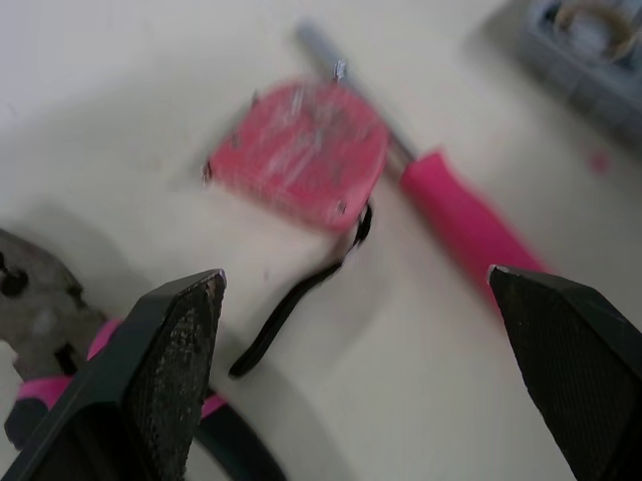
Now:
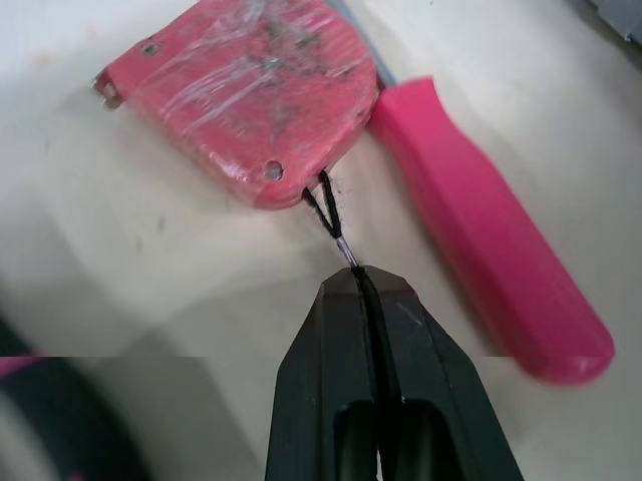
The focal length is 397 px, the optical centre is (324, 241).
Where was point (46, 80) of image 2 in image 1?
[159, 195]
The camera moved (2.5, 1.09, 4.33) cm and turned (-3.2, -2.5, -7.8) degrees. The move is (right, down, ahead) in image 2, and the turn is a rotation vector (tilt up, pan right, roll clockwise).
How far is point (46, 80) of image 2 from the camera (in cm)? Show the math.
Same point in image 1: (159, 195)
Lens distortion: too large to triangulate
Depth ~ 11.0 cm
